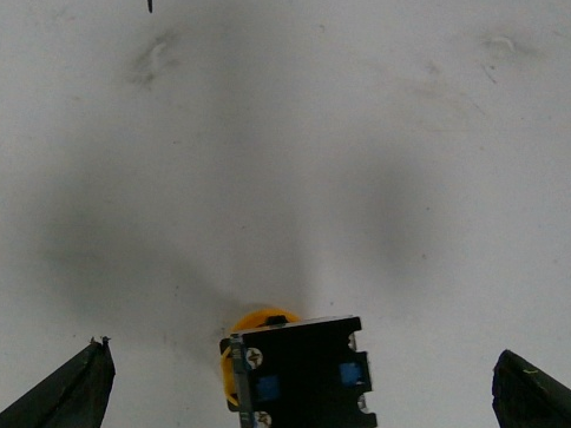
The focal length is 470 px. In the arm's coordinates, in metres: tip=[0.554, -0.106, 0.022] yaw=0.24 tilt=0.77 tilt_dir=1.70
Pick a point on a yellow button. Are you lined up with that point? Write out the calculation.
Yellow button: at (300, 381)
Spot straight below the gripper: (278, 348)
Gap right in the image ≈ 0.006 m
Gap up in the image ≈ -0.009 m
Image right, in the arm's axes = (cos(yaw), sin(yaw)) = (cos(0.24), sin(0.24)) = (0.971, 0.238)
Image up, in the arm's axes = (-sin(yaw), cos(yaw)) = (-0.238, 0.971)
Move = gap right * image right + gap up * image up = 0.006 * (0.971, 0.238) + (-0.009) * (-0.238, 0.971) = (0.008, -0.007) m
Goal = tip + move = (0.554, -0.106) + (0.008, -0.007) = (0.562, -0.113) m
Length of the move = sqrt(0.008^2 + (-0.007)^2) = 0.011 m
Lined up (within 0.02 m)? 0.011 < 0.02, so yes
